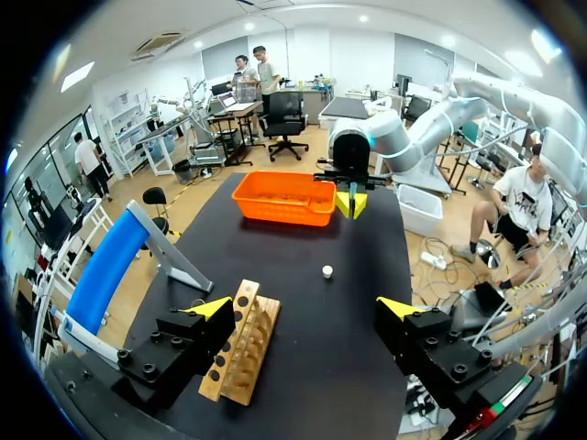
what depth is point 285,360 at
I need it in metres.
0.32
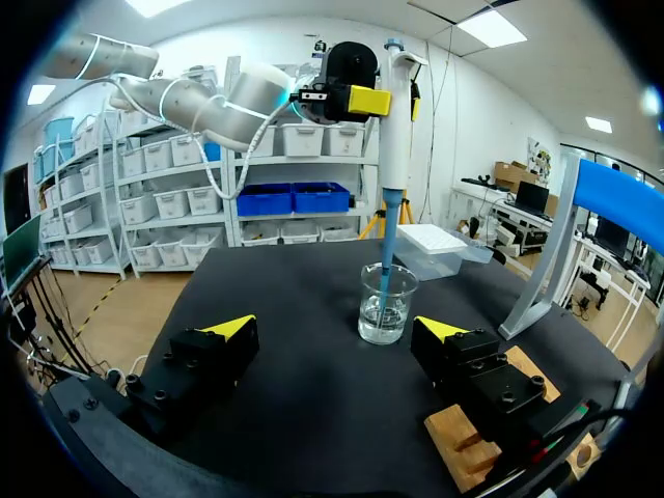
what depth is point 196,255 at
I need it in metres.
1.51
